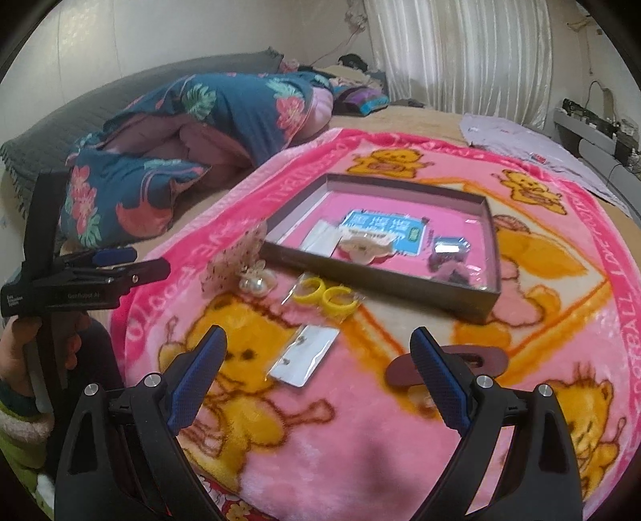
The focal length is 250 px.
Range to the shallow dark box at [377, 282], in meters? 0.25 meters.
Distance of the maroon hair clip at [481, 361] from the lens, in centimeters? I'd estimate 16 centimeters.
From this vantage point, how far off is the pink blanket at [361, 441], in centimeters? Close to 15 centimeters.
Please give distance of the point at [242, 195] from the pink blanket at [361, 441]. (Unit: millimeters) About 508 millimeters apart.
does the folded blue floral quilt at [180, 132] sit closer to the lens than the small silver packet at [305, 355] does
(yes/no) No
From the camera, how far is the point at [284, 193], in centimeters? Around 49 centimeters.
